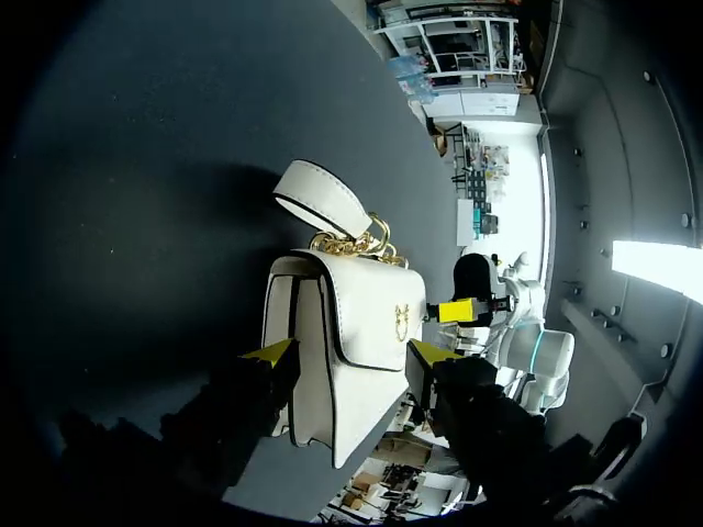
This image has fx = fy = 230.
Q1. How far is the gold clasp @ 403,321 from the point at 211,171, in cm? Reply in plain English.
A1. The vector from the gold clasp @ 403,321 to the point at 211,171 has a length of 18.9 cm.

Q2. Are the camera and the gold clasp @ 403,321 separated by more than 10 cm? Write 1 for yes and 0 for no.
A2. 1

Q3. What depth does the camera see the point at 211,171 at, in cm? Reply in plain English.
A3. The point at 211,171 has a depth from the camera of 10.0 cm.

